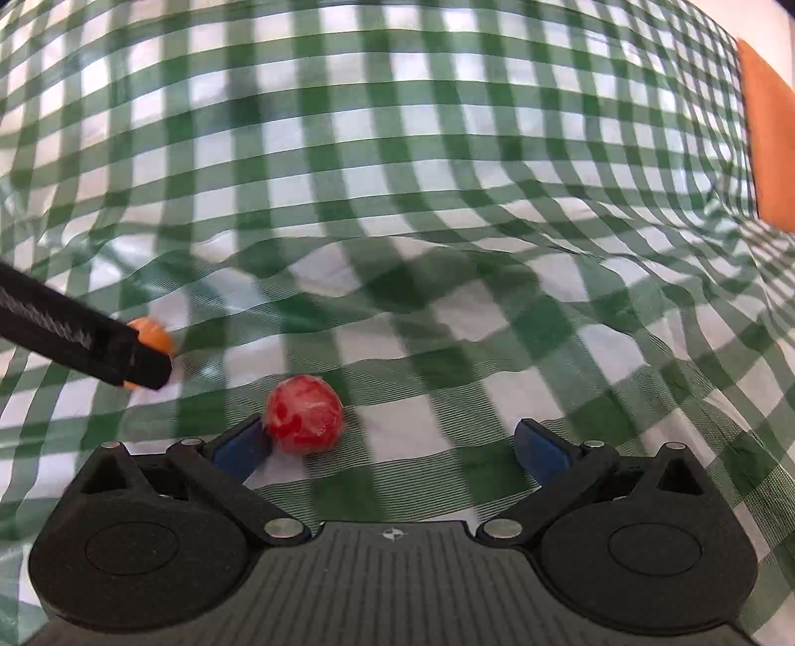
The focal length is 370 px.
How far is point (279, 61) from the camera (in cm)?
25.0
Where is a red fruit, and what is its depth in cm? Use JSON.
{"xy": [302, 411], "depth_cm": 11.8}
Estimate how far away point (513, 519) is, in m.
0.060
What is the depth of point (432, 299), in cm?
20.1
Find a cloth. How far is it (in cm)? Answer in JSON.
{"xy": [478, 216], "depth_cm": 28.0}
